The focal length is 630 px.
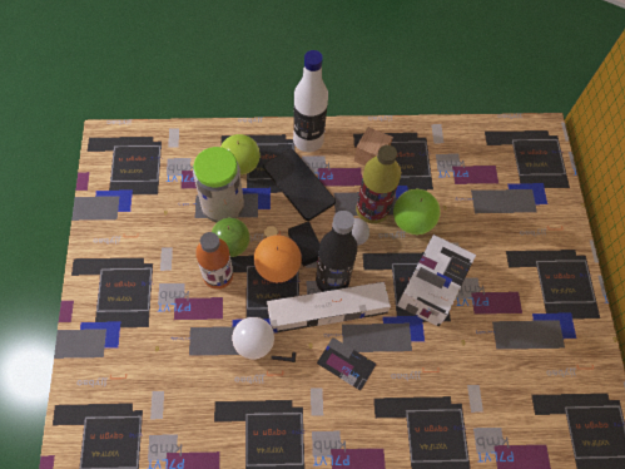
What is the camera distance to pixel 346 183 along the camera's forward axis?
1210 mm

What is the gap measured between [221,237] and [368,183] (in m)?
0.267

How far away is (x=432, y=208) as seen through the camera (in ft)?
3.653

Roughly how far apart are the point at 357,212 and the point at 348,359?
27.7 centimetres

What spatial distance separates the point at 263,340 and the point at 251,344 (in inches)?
0.82

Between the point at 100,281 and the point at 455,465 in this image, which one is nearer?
the point at 455,465

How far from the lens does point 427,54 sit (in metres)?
2.288

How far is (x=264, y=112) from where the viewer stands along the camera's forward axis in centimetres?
215.3

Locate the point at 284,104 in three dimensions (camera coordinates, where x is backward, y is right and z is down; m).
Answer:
(-2.169, -0.094, -0.439)

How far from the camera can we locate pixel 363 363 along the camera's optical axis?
3.472 ft

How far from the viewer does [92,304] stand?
42.69 inches

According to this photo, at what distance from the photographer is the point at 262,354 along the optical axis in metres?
1.015

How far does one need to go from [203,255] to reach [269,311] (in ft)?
0.484

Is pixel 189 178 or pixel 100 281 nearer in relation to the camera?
pixel 100 281

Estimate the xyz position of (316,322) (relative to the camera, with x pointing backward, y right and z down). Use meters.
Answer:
(-1.067, 0.006, 0.149)

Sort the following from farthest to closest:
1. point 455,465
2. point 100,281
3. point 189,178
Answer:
point 189,178 > point 100,281 > point 455,465

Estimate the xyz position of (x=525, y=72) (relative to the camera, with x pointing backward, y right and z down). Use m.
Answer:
(-2.269, 0.742, -0.565)

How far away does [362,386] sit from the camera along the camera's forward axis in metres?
1.040

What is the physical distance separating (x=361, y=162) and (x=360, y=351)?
369 mm

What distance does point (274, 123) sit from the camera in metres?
1.265

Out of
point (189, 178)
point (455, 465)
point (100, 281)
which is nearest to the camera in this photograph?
point (455, 465)

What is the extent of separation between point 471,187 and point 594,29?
4.934ft
